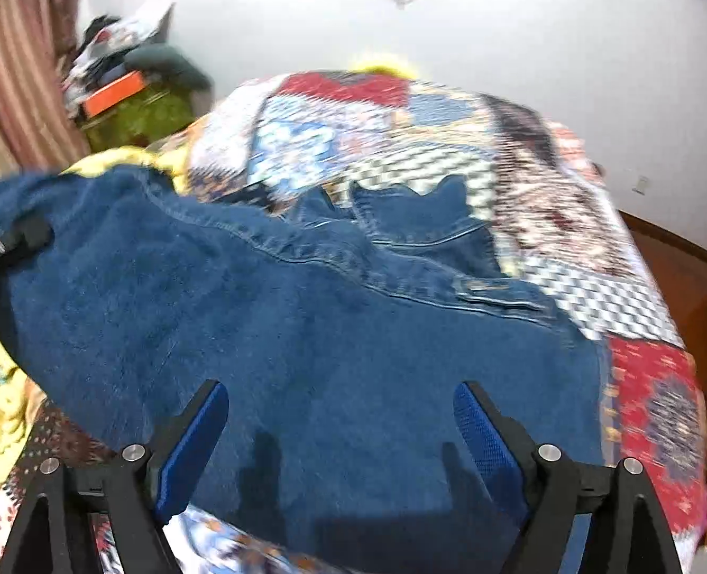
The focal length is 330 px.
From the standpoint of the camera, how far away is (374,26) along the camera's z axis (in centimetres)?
96.6

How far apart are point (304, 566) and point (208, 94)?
5.921 feet

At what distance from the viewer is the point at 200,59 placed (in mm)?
1177

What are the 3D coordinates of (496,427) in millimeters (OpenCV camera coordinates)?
(41, 39, 80)

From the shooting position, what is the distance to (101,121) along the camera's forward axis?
0.989 meters

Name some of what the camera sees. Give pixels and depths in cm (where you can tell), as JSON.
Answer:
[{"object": "patchwork bedspread", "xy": [654, 405]}, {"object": "cluttered green-covered stand", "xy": [136, 109], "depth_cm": 102.7}, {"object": "blue denim jacket", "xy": [327, 332]}]

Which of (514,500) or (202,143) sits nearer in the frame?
(514,500)

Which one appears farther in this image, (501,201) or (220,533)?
(501,201)

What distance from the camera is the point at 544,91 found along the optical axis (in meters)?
0.955

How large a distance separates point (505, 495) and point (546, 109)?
1434mm

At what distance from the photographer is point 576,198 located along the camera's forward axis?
0.416 metres

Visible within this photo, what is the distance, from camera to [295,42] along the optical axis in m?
1.077

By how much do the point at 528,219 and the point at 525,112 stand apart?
12.95 inches

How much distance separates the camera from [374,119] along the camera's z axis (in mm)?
494

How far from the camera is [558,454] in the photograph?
0.064 m

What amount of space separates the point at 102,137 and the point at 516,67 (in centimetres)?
180.4

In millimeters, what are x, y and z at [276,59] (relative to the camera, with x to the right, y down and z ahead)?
(-321, -1008, 1151)
